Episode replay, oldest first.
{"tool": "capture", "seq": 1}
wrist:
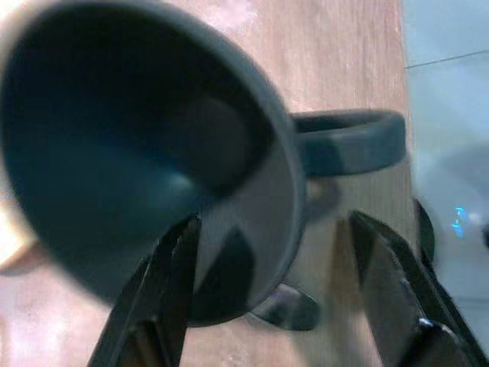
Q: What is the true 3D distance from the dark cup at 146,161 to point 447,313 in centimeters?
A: 10.5
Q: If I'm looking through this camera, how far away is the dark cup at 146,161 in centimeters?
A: 12.1
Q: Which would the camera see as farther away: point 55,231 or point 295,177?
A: point 55,231
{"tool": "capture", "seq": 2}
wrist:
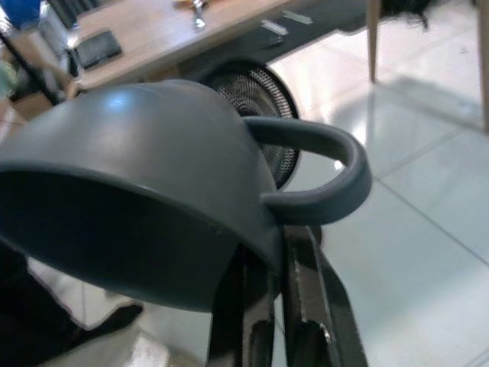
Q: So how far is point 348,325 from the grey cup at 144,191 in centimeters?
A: 5.0
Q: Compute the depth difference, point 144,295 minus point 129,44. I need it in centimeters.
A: -45.7
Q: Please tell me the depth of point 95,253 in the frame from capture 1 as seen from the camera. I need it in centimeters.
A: 10.4
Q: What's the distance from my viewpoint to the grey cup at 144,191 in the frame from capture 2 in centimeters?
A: 6.2
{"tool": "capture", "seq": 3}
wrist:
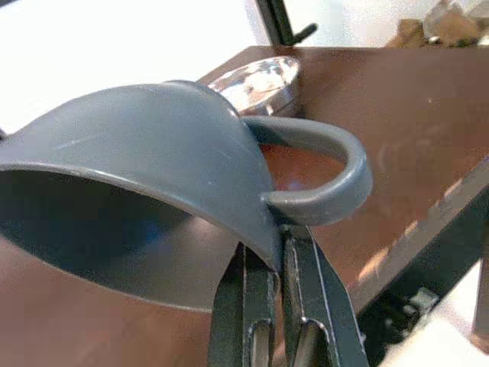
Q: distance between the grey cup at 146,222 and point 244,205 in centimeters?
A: 8.5
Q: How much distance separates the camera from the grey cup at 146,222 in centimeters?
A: 14.5
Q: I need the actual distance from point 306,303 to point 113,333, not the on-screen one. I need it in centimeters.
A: 24.8
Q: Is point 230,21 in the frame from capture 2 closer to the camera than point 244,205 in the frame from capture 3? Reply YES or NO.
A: NO.
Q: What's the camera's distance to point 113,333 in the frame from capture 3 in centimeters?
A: 25.8
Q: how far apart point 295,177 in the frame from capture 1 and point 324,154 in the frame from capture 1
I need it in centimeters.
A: 1.2
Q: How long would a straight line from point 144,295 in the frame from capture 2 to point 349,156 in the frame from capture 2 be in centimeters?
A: 9.8
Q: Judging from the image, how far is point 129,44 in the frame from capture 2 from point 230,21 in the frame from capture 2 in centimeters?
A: 20.6
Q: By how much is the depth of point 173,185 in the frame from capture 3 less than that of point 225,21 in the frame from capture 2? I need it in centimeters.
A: 45.4
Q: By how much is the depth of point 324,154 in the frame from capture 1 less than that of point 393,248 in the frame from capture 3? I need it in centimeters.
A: 12.8
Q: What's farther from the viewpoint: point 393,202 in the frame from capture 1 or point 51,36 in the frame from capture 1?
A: point 393,202 in the frame from capture 1
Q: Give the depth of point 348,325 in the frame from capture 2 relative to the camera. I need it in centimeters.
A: 6.4
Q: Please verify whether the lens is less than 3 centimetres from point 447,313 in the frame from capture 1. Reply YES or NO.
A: NO.
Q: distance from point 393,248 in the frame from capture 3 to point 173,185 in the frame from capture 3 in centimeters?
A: 19.3
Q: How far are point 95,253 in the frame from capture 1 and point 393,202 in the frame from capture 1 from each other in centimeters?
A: 10.8
